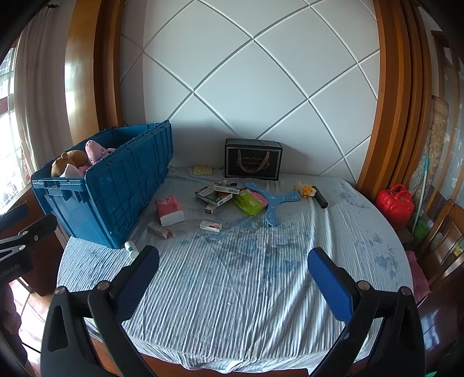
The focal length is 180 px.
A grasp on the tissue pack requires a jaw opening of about 90 mm.
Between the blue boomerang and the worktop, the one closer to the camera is the worktop.
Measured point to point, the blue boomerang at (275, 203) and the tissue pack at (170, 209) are 419 mm apart.
